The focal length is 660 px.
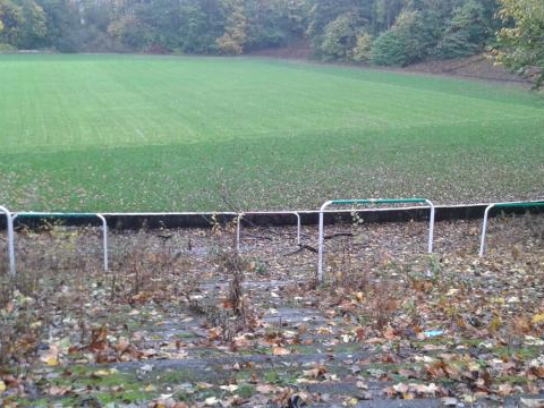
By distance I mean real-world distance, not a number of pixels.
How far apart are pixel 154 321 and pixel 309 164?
18178 millimetres

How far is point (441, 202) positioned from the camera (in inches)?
772

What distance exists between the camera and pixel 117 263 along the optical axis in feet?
36.0

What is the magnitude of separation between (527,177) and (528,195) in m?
2.80

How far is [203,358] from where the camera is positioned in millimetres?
5268

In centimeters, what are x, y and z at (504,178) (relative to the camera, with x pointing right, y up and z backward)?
(797, 87, -2244)

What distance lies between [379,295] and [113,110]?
35288 millimetres

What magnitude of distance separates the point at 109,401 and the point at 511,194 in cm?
1828

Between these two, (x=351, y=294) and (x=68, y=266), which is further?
(x=68, y=266)

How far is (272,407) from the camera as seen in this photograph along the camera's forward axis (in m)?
4.16

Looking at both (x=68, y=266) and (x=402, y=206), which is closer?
(x=68, y=266)

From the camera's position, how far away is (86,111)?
39570 millimetres

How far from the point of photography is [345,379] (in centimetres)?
474

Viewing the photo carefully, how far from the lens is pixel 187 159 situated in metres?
25.5

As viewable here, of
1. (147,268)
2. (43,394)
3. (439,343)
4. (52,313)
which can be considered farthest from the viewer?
(147,268)

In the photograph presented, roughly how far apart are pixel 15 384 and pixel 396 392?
8.45ft

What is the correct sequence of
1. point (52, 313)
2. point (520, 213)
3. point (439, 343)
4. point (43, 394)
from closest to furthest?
1. point (43, 394)
2. point (439, 343)
3. point (52, 313)
4. point (520, 213)

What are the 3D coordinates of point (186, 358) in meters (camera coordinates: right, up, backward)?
(-0.69, -1.24, -5.27)

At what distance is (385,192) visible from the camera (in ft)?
67.7

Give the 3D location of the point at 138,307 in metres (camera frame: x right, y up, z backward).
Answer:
(-1.52, -1.18, -7.51)

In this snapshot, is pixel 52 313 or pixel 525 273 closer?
pixel 52 313

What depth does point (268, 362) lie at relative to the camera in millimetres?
5235

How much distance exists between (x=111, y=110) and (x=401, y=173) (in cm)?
2290
